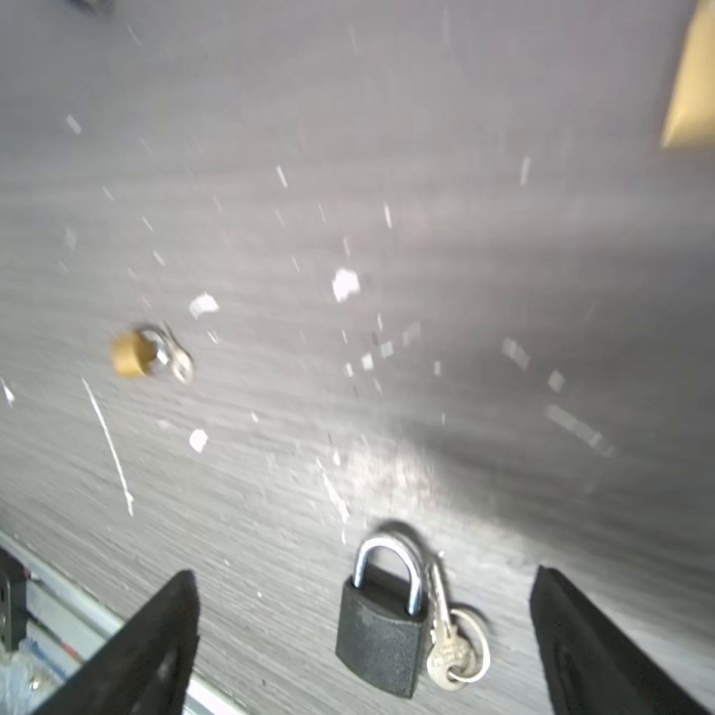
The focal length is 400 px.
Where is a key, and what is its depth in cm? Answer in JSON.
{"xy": [451, 656], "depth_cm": 14.1}
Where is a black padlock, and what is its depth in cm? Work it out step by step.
Pixel: (384, 612)
Edges: (340, 607), (425, 619)
Size in pixels = √((425 - 340)² + (619 - 607)²) = 86 px
Physical size ≈ 3.1 cm
Distance from the camera = focal length × physical size / size in pixels = 400 × 3.1 / 86 = 14.4 cm
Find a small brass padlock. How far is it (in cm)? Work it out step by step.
Pixel: (145, 351)
Edges: (151, 374), (155, 325)
Size in pixels = √((155 - 151)² + (374 - 325)²) = 49 px
Physical size ≈ 2.3 cm
Distance from the camera = focal length × physical size / size in pixels = 400 × 2.3 / 49 = 18.8 cm
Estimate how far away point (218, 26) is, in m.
0.168
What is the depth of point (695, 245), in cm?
10.2
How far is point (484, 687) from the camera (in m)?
0.137
